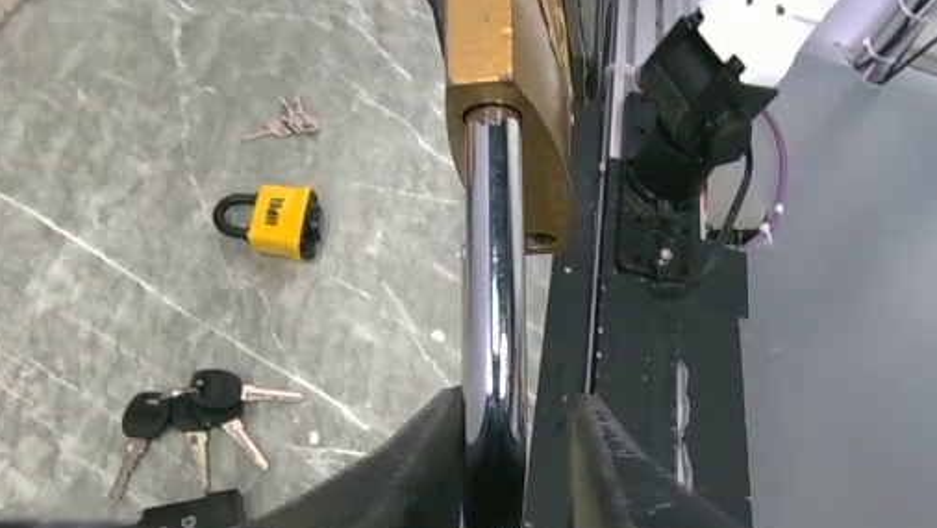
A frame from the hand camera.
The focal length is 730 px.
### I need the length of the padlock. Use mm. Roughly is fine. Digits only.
72

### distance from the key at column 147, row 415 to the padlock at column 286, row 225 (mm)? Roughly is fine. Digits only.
144

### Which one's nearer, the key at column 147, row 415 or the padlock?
key

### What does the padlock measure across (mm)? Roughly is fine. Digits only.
48

